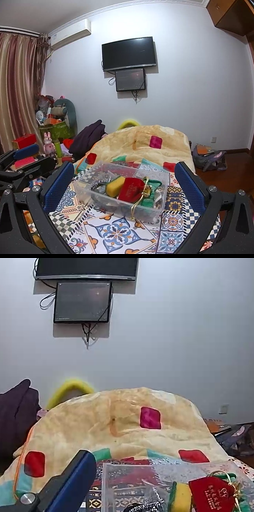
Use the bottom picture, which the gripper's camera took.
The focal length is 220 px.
Seen from the camera, the red pouch located at x=212, y=498 lies at a depth of 27 centimetres.
Between the yellow sponge located at x=181, y=498 and the spot at pixel x=107, y=431, the nearer to the camera turns out to be the yellow sponge located at x=181, y=498.
In camera coordinates, the spot at pixel x=2, y=344 has a depth of 148 centimetres.
From the lens, the spot at pixel x=156, y=266 is about 152 centimetres away.
The spot at pixel x=106, y=352 has a depth from the camera of 163 centimetres.
Judging by eye, the spot at pixel x=116, y=373 is 167 centimetres from the camera.
The real-world distance between the red pouch located at x=212, y=498 and the yellow sponge located at x=181, y=498 is approximately 5 centimetres.
The distance between the lens and the spot at pixel x=205, y=325 is 168 centimetres.
